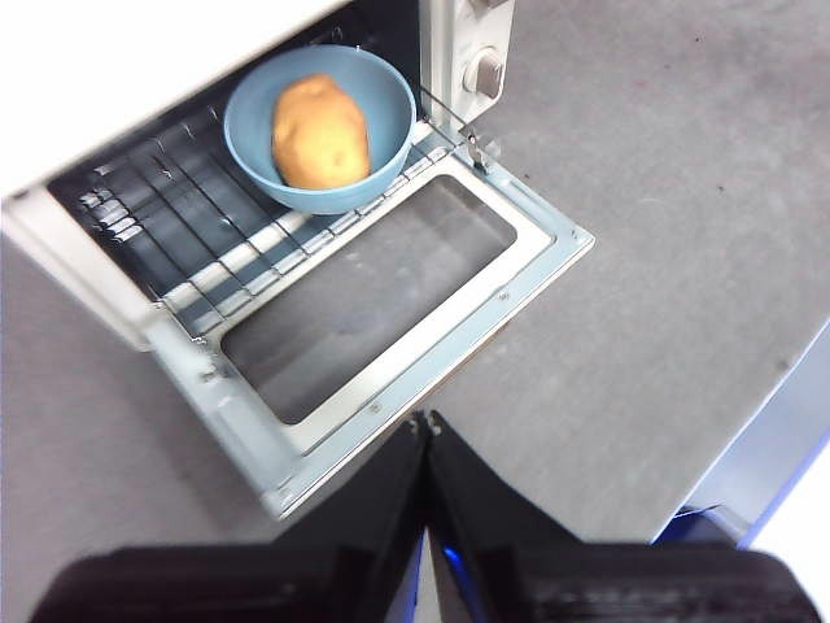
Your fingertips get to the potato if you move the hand 72 millimeters to the left, 46 millimeters up and 306 millimeters forward.
